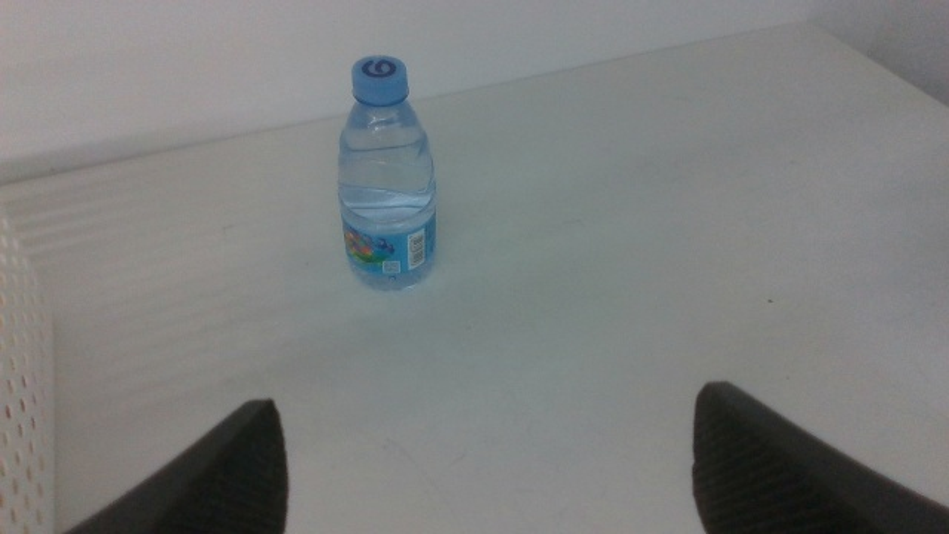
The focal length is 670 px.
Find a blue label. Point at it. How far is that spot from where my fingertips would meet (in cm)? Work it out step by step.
Where the fingertips would meet: pixel (502, 431), depth ~ 11.9 cm
Blue label: pixel (389, 249), depth ~ 45.3 cm
Forward = object depth - fingertip depth = 45.3 - 11.9 = 33.4 cm
Right of the fingertips ~ -6.6 cm
Down from the fingertips ~ -4.3 cm
Total distance = sqrt(forward**2 + right**2 + down**2) = sqrt(33.4**2 + (-6.6)**2 + (-4.3)**2) = 34.3 cm
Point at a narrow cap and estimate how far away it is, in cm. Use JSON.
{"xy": [378, 70], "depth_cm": 39.6}
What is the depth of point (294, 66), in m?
0.588
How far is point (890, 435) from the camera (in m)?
0.419
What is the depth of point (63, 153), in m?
0.567
